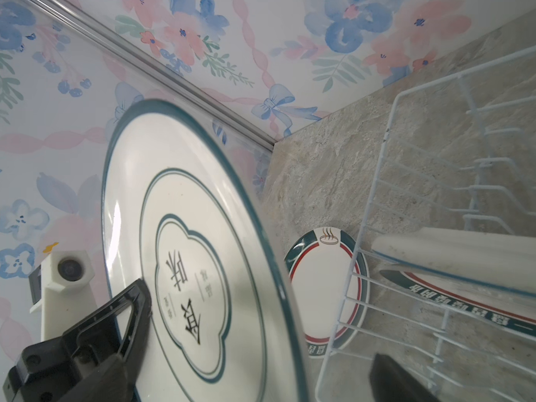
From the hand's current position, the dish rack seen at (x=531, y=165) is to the right.
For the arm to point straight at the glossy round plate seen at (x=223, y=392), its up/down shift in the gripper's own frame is 30 millimetres down.
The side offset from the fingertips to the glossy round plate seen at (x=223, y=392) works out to 10 millimetres to the left.
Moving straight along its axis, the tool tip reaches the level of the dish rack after 202 millimetres.
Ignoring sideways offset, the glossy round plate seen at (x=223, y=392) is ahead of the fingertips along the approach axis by 11 millimetres.
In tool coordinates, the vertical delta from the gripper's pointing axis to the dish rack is 14 millimetres up.
